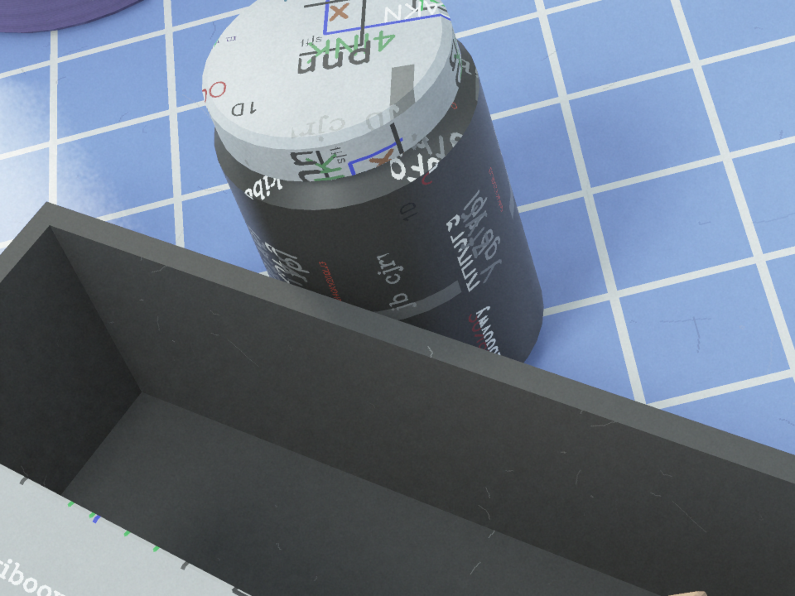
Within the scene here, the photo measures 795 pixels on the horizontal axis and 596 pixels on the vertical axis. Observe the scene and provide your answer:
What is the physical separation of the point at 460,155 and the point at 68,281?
0.389 feet

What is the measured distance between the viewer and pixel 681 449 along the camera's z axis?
0.427m

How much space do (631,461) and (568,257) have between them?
0.135 meters

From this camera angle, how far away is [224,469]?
546 mm

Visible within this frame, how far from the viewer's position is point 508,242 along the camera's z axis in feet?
1.694

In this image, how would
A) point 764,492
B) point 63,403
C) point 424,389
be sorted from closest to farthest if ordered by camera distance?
point 764,492
point 424,389
point 63,403

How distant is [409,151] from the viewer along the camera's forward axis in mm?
475

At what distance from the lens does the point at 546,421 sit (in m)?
0.451

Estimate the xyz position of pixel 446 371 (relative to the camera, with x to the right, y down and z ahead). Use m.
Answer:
(0.011, 0.017, 0.459)

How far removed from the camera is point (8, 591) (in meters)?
0.419

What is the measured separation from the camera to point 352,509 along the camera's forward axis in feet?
1.728

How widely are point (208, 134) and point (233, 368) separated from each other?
13.9 centimetres

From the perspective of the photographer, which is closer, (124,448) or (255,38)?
(255,38)

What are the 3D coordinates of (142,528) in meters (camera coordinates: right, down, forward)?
(-0.069, 0.062, 0.540)

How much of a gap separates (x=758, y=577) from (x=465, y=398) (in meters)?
0.078

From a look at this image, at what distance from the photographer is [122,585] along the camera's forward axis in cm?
41.6

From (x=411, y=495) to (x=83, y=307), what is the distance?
103mm

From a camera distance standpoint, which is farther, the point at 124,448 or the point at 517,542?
the point at 124,448

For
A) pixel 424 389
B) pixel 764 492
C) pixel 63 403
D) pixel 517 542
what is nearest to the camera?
pixel 764 492

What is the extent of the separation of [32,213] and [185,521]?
145 millimetres

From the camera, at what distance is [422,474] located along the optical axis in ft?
1.672

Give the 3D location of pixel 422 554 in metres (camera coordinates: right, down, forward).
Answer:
(0.006, 0.066, 0.512)
